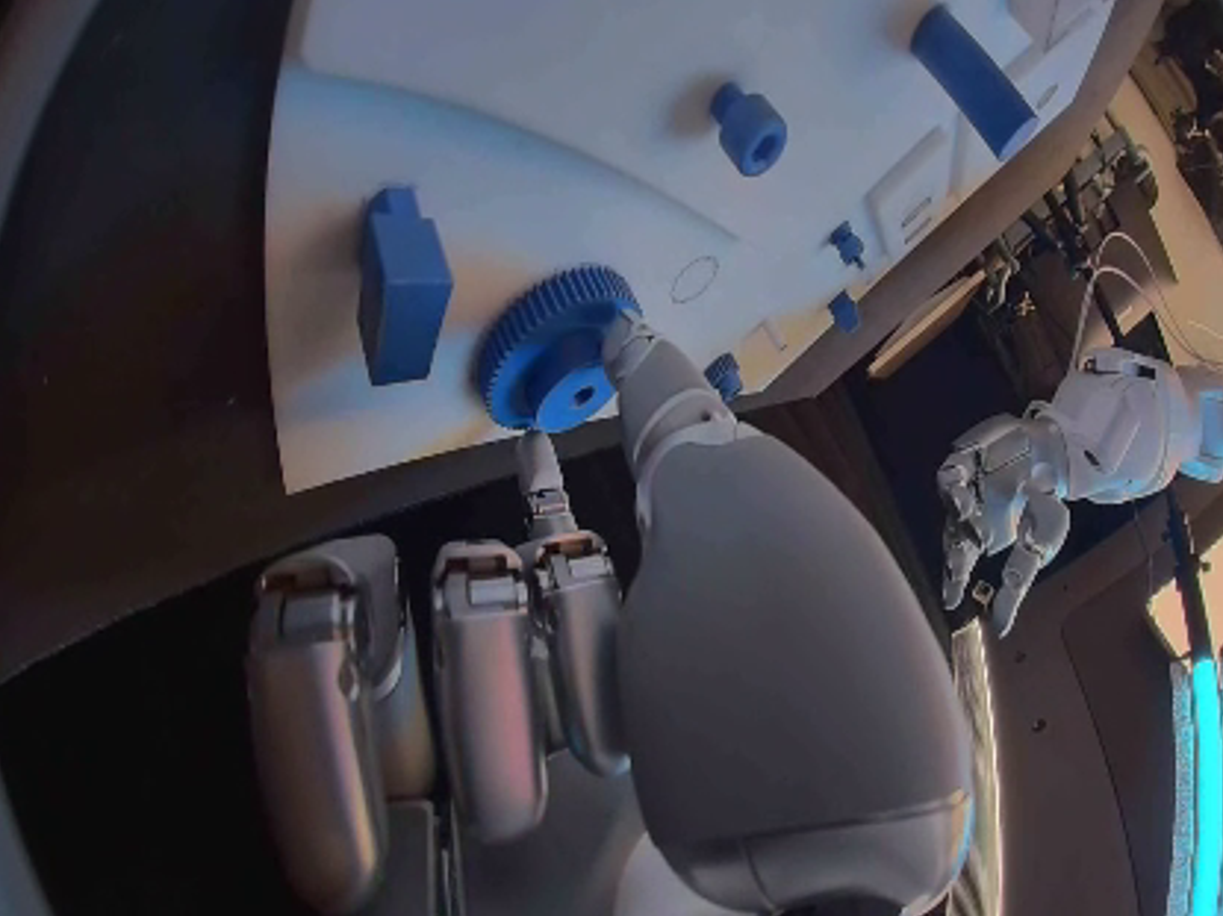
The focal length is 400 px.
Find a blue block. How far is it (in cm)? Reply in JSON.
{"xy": [405, 284], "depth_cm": 5.3}
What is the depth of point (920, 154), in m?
0.14
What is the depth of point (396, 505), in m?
0.17
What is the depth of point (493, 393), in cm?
11.5
